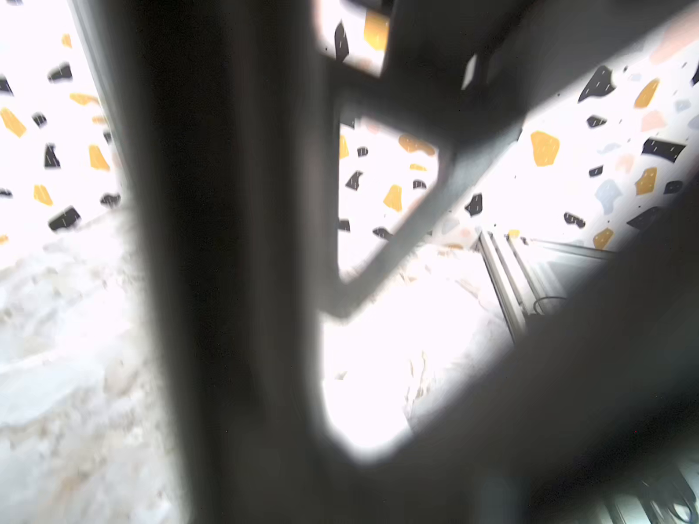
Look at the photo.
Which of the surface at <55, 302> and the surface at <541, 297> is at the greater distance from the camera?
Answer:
surface at <541, 297>
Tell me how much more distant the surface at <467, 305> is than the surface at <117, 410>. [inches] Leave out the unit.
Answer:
6.8
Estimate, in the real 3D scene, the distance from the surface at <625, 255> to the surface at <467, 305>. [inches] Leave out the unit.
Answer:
15.4
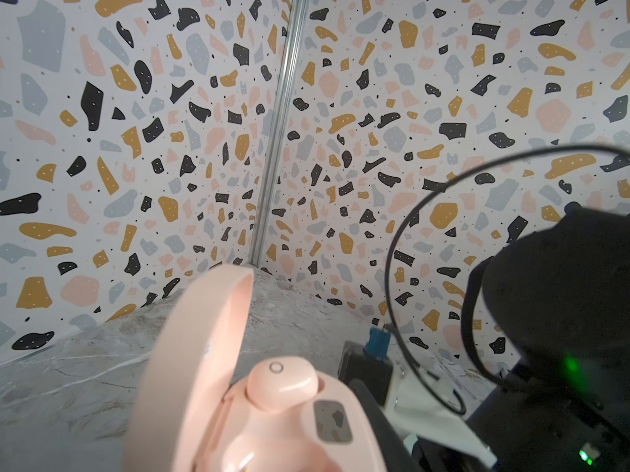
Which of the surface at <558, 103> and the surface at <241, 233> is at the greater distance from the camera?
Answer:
surface at <241, 233>
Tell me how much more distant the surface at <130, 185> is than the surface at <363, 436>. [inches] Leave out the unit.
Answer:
14.9
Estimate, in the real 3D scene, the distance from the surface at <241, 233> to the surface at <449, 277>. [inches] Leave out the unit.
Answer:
22.9
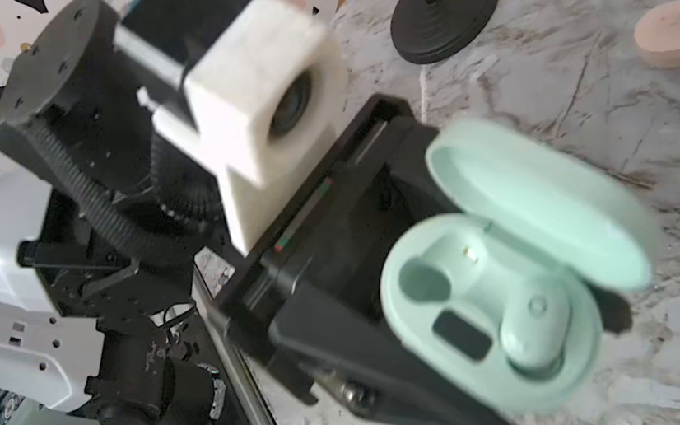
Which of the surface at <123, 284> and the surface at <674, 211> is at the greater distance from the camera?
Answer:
surface at <674, 211>
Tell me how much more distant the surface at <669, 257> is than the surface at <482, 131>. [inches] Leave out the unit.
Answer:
8.8
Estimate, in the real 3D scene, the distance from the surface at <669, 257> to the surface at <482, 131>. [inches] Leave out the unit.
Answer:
11.3
